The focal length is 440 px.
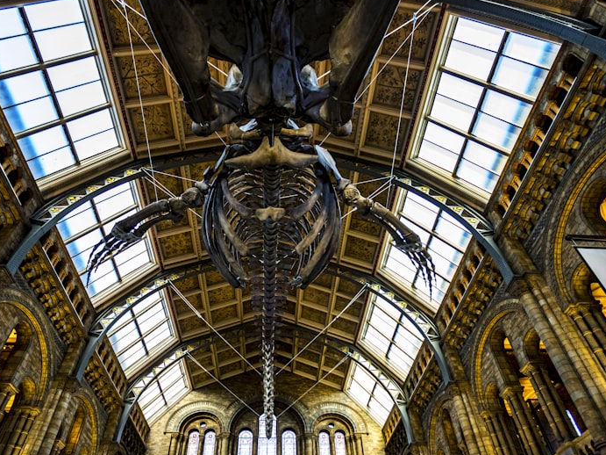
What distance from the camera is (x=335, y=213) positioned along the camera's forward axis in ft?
24.2

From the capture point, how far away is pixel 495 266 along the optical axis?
12.3 metres

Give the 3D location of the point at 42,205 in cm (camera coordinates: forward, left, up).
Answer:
(1144, 715, 59)

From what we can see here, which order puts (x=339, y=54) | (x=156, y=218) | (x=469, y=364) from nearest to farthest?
(x=339, y=54), (x=156, y=218), (x=469, y=364)

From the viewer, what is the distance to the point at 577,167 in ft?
31.6

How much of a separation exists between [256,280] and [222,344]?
1470cm

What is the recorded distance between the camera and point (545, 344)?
9.95 meters

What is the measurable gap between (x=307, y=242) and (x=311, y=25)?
3.57 m

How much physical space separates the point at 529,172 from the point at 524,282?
101 inches

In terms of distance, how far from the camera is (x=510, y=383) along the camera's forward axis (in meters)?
12.4

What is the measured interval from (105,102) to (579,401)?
1315cm

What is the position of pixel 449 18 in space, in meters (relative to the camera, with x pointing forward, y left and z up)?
(10.72, -3.48, 5.01)

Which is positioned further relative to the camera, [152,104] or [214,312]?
[214,312]

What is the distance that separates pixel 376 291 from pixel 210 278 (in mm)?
7080

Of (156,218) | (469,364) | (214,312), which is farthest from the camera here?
(214,312)

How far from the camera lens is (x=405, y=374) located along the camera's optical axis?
19404 mm

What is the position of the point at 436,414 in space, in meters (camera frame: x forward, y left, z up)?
(16.53, -4.85, -6.85)

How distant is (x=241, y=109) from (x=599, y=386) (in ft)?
28.3

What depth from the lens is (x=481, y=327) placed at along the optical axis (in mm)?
13361

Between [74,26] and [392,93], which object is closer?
[74,26]

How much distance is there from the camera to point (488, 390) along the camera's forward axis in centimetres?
1344

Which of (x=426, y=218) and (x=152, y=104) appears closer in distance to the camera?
(x=152, y=104)

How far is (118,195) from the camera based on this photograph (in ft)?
45.1
